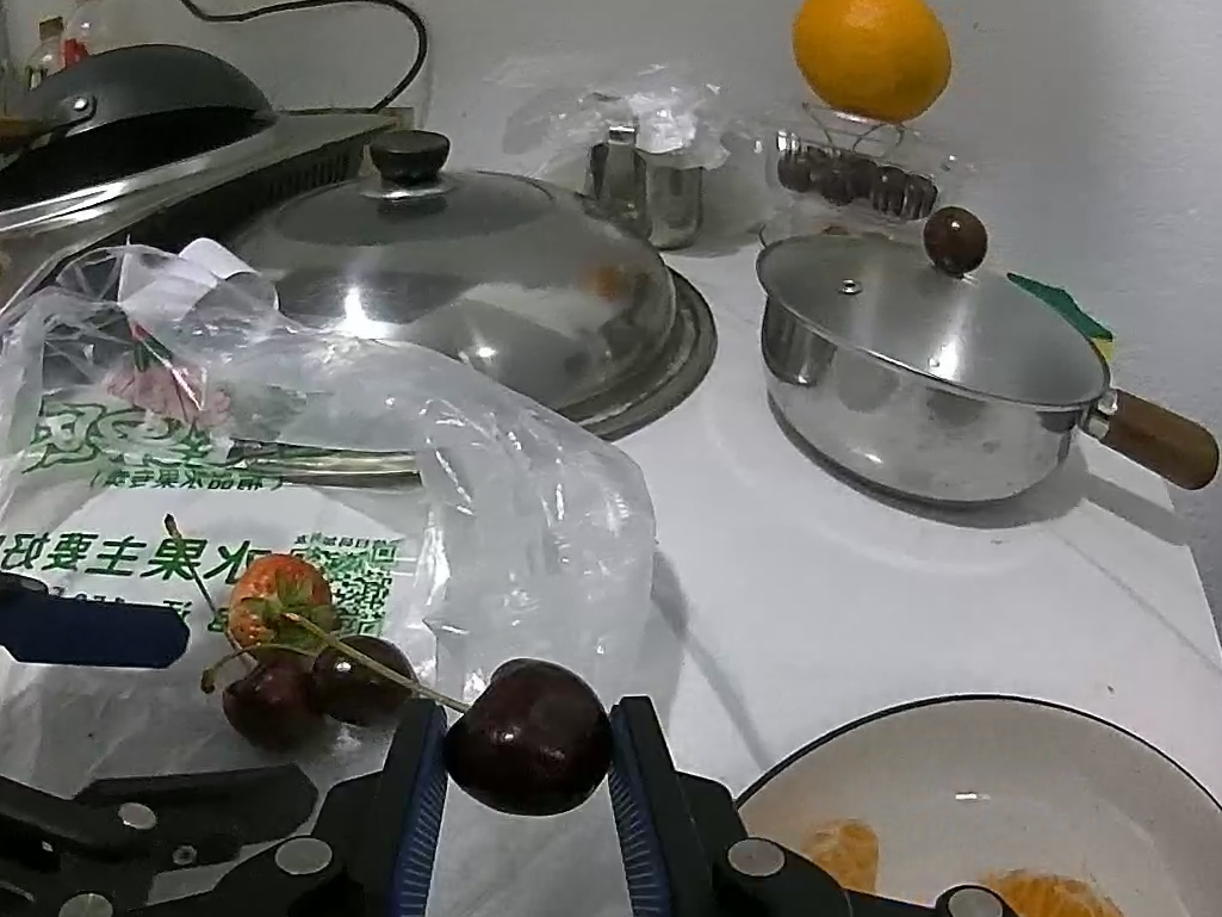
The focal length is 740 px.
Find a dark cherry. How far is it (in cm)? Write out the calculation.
Pixel: (528, 753)
Opposite edges: (484, 805), (585, 681)
Span in pixels = √((585 - 484)² + (805 - 681)²) = 160 px
Physical span ≈ 2.6 cm
Distance from the camera = focal length · physical span / span in pixels = 740 · 2.6 / 160 = 12.0 cm
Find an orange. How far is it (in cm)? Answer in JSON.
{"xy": [870, 45], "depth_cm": 29.7}
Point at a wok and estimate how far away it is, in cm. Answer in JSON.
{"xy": [129, 103], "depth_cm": 45.0}
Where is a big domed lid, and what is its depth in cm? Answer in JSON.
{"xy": [471, 301], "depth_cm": 31.2}
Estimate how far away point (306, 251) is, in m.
0.322
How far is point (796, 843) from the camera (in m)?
0.145
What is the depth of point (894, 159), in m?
0.345
